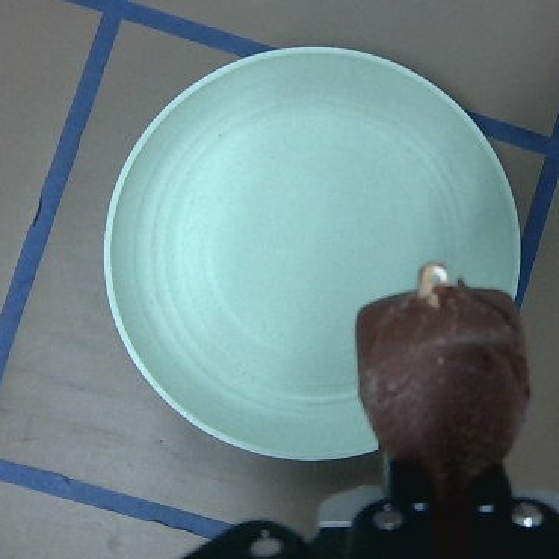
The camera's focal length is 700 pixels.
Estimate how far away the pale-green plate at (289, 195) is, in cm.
33.6
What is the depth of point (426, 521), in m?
0.118
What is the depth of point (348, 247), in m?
0.360
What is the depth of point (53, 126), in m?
0.353
